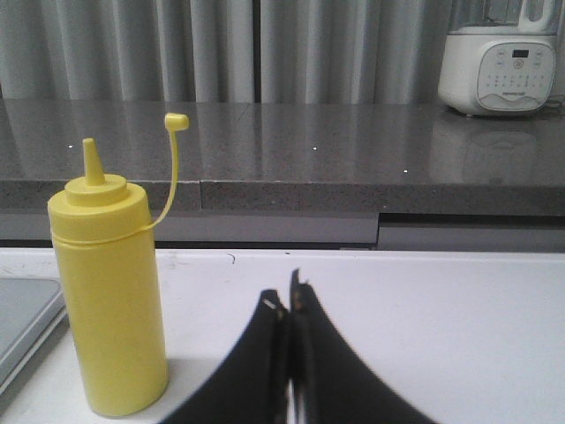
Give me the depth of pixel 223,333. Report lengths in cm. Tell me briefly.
Around 41.2 cm.

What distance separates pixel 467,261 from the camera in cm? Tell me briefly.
The depth is 54.0 cm.

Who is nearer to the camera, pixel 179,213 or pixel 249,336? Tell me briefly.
Pixel 249,336.

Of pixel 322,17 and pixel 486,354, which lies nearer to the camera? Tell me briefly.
Closer: pixel 486,354

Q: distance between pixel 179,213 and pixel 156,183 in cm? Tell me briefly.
Around 5.0 cm.

